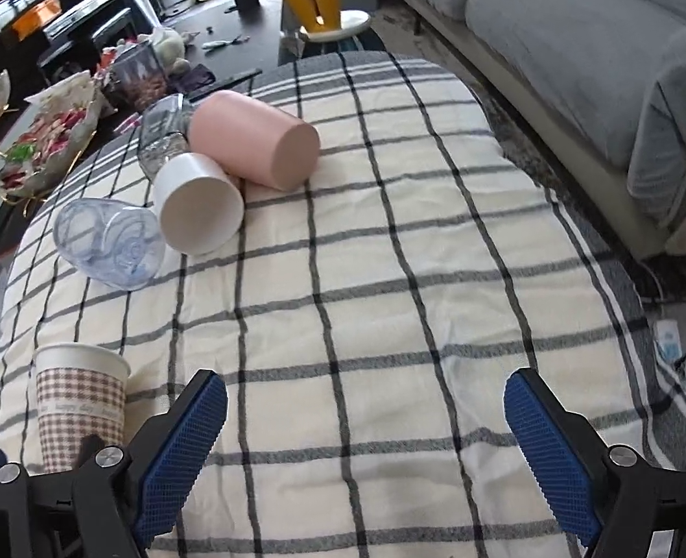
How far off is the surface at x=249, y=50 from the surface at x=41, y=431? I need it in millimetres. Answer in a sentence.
It comes to 889 mm.
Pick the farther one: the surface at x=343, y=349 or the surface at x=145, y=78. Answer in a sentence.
The surface at x=145, y=78 lies farther out.
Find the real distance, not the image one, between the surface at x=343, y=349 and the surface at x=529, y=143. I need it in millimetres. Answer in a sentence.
I get 993 mm.
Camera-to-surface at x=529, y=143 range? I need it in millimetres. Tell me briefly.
976 mm, roughly.
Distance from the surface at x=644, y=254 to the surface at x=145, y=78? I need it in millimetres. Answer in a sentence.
That's roughly 1025 mm.
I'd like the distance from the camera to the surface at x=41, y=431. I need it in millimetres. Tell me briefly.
Somewhere near 180 mm.
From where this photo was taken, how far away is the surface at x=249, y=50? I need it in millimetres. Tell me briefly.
811 mm or so.
